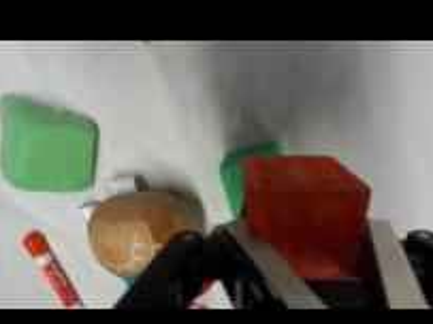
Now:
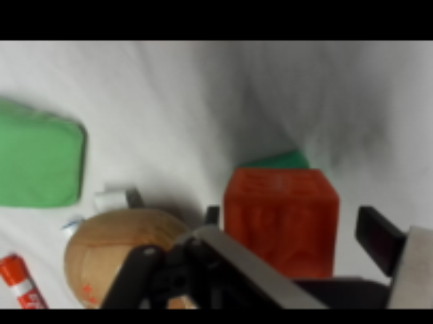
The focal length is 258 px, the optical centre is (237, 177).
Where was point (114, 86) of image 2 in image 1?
[120, 88]
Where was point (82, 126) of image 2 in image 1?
[94, 123]
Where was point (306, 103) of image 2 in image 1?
[281, 104]
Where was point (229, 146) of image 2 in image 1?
[219, 138]
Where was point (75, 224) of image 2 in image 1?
[90, 205]
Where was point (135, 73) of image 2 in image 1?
[138, 77]
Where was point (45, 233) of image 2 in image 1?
[63, 213]
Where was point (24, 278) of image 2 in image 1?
[46, 251]
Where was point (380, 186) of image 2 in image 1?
hidden
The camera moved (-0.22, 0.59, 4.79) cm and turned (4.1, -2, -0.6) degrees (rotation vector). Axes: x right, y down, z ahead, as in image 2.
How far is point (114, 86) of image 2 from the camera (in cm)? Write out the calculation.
Match in image 1: (120, 88)
Lens distortion: small
Without the rotation = (120, 88) rotated by (-4.1, 2, 0.6) degrees = (134, 108)
Shift in y = 108 − 86 = 22 px
Pixels from centre = 108 − 177 = -69 px
Depth = (focal length × move down − pixels from centre × move ahead) ÷ shift = (258 × 0.59 − (-69) × 4.79) ÷ 22 = (152.22 − (-330.51)) ÷ 22 = 482.73 ÷ 22 = 21.9 cm
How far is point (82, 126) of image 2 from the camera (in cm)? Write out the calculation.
Match in image 1: (94, 123)
Lens distortion: small
Without the rotation = (94, 123) rotated by (-4.1, 2, 0.6) degrees = (108, 141)
Shift in x = 108 − 82 = 26 px
Pixels from centre = 108 − 237 = -129 px
Depth = (focal length × move right − pixels from centre × move ahead) ÷ shift = (258 × (-0.22) − (-129) × 4.79) ÷ 26 = (-56.76 − (-617.91)) ÷ 26 = 561.15 ÷ 26 = 21.6 cm
